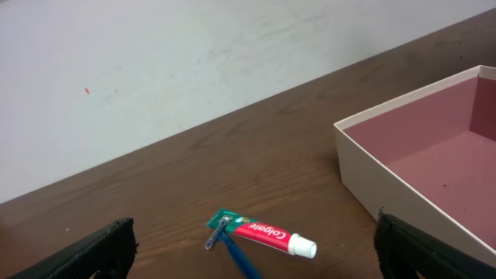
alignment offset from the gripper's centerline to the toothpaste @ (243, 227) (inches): 0.3 to the left, 5.9 down
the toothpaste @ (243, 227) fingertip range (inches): 8.3
